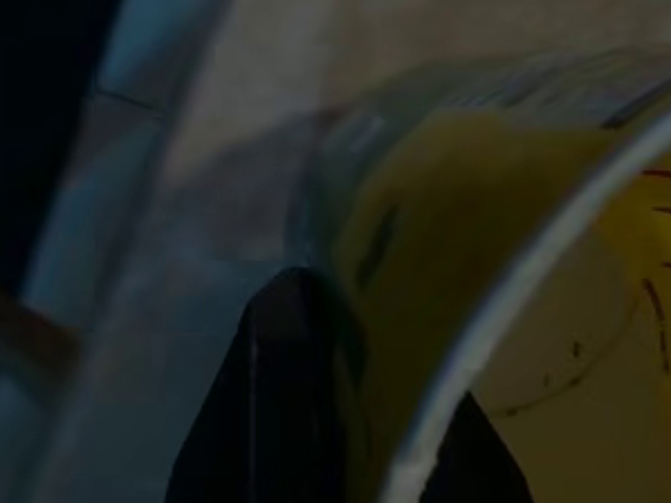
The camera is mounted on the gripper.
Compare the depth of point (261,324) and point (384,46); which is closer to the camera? point (261,324)
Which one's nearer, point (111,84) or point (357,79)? Point (357,79), I think.
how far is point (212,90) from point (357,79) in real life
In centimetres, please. They're about 3.3 cm apart.
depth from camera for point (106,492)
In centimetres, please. The camera is 19.0 cm from point (106,492).
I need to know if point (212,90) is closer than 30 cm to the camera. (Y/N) Y
